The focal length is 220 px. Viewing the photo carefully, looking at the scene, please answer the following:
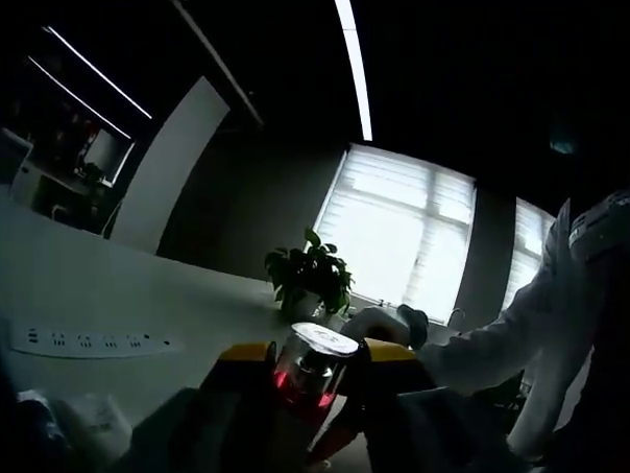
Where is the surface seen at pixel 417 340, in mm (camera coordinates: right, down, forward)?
(112, 114, 202)

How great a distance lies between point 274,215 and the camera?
8.678 feet

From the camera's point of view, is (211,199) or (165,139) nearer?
(165,139)

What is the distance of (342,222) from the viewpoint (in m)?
2.500

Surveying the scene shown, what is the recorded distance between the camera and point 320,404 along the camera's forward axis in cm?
9.6

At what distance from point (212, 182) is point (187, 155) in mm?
858

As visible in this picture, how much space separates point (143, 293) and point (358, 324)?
0.457m

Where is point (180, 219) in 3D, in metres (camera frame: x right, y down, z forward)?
(-2.161, -0.278, 3.064)

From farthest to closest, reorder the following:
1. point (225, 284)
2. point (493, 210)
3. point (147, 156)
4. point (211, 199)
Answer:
point (211, 199)
point (493, 210)
point (147, 156)
point (225, 284)

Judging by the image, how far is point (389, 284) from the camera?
7.118ft

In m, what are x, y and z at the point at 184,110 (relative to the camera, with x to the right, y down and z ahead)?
(-1.589, -1.531, 1.984)

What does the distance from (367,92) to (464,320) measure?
2.435 meters

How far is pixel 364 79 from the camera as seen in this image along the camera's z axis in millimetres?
1511

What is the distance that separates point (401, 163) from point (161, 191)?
2966mm

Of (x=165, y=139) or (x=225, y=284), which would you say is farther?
(x=165, y=139)

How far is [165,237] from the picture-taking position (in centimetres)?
304.8

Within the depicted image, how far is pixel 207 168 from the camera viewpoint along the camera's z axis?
3266mm

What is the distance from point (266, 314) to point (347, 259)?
5.680ft

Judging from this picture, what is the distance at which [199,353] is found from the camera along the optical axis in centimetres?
28.4

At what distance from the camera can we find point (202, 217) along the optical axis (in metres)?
2.956

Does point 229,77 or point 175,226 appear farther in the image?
point 175,226

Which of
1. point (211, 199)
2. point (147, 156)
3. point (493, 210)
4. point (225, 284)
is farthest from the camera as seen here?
point (211, 199)

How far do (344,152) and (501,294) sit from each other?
8.474ft
